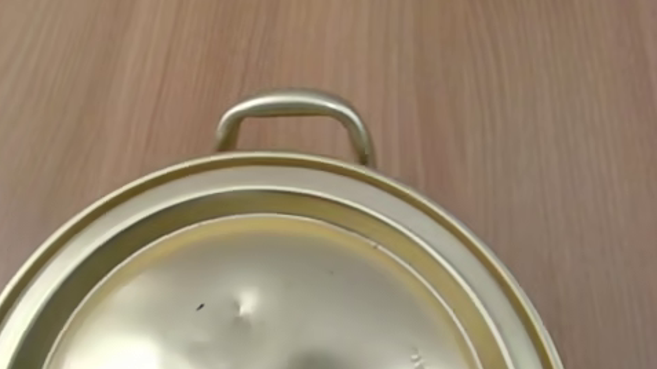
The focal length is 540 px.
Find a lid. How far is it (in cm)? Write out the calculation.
Position in the image: (274, 265)
Edges: (16, 277), (559, 361)
Size in the image = √((559 − 16)² + (361 − 277)²) = 549 px
Real size ≈ 15.2 cm
Depth = focal length × real size ÷ size in the image = 540 × 15.2 ÷ 549 = 15.0 cm
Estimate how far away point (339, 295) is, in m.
0.155
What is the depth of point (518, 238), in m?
0.241
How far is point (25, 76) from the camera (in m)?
0.298
